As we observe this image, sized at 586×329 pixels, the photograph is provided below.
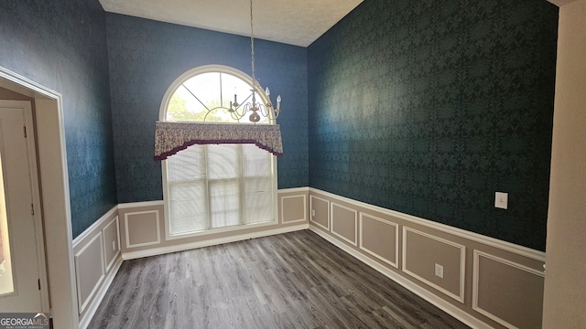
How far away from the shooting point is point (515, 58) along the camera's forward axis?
1746mm

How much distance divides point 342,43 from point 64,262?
4.14 meters

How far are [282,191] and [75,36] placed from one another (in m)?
3.42

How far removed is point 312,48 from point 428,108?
275 centimetres

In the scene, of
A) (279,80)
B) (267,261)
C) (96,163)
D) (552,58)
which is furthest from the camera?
(279,80)

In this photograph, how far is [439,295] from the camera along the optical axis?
2.34 meters

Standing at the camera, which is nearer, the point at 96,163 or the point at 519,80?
the point at 519,80

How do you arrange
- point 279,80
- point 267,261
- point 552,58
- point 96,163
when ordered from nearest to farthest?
1. point 552,58
2. point 96,163
3. point 267,261
4. point 279,80

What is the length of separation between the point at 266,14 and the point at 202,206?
315 centimetres

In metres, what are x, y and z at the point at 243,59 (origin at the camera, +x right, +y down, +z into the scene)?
(-0.86, -1.81, 4.06)

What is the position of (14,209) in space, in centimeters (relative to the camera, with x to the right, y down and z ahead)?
(-226, 37, 190)

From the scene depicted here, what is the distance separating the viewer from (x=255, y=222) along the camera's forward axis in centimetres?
436

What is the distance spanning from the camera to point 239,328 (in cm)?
213

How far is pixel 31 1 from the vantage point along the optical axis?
5.22 feet

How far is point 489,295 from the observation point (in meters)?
1.96

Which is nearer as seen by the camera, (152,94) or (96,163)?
(96,163)

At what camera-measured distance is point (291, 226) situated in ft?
15.1

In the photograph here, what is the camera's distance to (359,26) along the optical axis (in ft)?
10.7

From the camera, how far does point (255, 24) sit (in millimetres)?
3654

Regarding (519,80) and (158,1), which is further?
(158,1)

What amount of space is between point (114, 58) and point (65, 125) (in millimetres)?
1852

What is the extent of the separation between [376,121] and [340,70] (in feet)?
3.87

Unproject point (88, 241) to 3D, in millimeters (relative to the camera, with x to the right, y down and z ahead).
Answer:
(-2058, 778, 2363)
